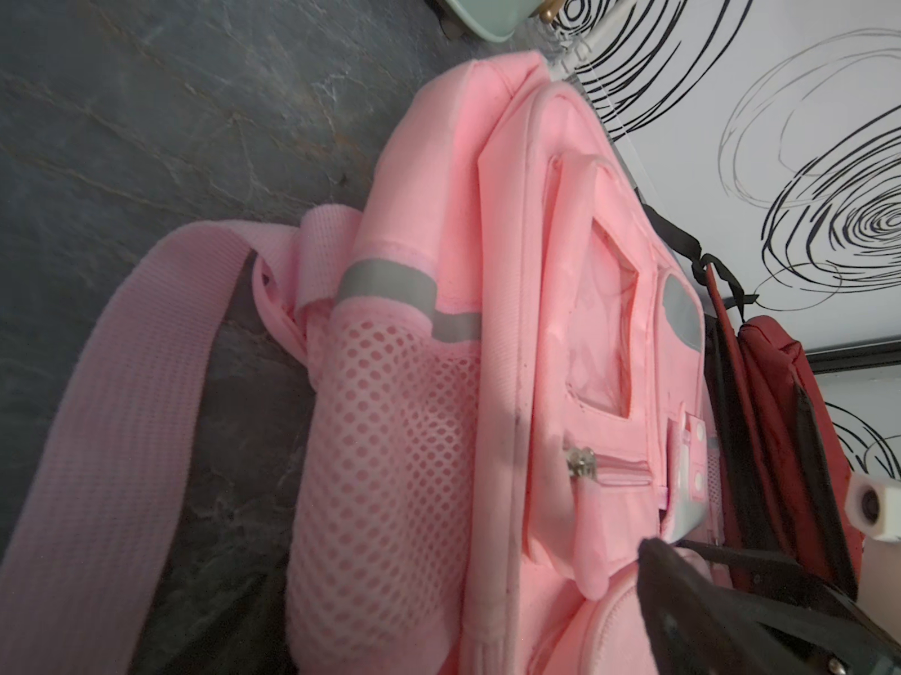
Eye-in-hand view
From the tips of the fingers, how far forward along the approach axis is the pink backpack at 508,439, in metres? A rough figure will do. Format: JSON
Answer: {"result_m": 0.02}
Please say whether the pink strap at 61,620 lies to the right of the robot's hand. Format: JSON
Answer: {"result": false}
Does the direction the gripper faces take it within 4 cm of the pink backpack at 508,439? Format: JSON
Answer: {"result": true}
